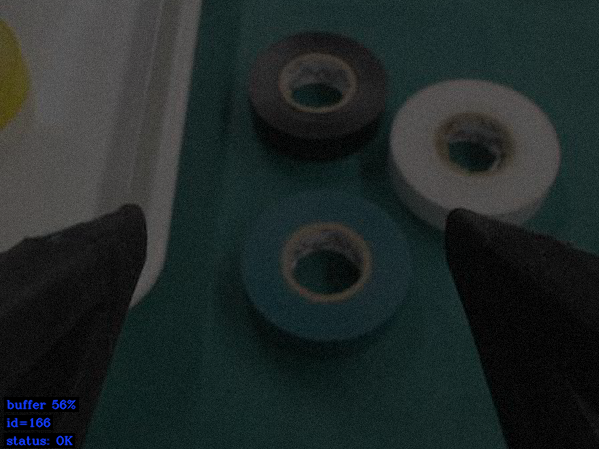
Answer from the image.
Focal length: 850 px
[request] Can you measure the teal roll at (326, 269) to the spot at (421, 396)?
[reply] roughly 2.6 inches
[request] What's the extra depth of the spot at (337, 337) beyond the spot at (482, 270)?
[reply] By about 7.6 inches.
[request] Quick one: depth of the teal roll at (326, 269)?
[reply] I'd estimate 14.6 inches.
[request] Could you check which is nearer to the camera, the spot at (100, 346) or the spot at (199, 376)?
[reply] The spot at (100, 346) is closer to the camera.
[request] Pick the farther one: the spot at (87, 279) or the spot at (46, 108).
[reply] That's the spot at (46, 108).
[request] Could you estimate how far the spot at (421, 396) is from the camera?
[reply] Approximately 13.5 inches.
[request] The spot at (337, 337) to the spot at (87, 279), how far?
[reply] Estimated: 8.3 inches.
